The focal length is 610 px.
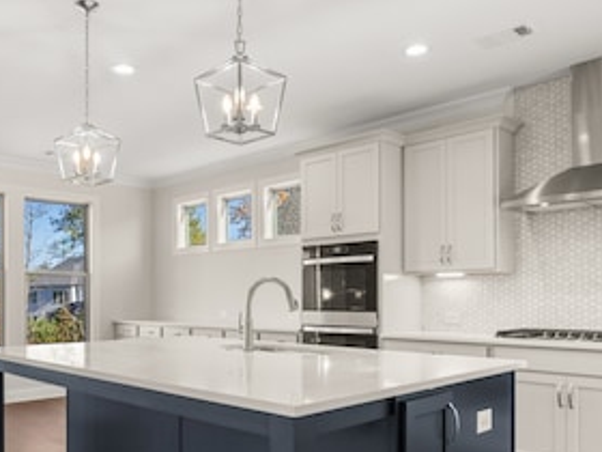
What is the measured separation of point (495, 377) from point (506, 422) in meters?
0.22

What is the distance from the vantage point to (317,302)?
17.5 feet

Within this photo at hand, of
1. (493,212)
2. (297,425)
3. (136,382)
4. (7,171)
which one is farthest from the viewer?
(7,171)

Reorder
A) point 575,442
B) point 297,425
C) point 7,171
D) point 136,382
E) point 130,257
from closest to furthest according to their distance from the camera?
point 297,425 < point 136,382 < point 575,442 < point 7,171 < point 130,257

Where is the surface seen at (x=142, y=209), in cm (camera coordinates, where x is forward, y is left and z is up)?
(781, 207, 19)

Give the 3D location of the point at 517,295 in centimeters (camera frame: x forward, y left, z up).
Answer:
(478, -158, -55)

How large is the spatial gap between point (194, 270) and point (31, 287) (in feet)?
6.24

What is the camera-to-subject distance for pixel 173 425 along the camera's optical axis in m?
2.74

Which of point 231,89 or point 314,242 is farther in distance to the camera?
point 314,242

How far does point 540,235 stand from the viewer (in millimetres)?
4732

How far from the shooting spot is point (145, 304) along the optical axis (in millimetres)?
7730

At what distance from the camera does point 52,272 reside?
682cm

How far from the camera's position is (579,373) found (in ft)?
12.4

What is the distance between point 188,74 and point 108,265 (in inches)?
145

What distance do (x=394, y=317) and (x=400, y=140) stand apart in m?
1.43

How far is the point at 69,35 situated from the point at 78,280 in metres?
4.10

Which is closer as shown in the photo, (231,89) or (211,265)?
(231,89)

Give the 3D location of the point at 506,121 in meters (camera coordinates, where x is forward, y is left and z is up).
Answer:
(4.77, -1.44, 0.71)

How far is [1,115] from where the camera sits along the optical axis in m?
5.08

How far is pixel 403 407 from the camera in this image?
197 cm

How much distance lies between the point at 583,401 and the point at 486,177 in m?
1.72

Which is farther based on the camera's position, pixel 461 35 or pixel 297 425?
pixel 461 35

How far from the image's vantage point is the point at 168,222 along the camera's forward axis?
25.2 ft
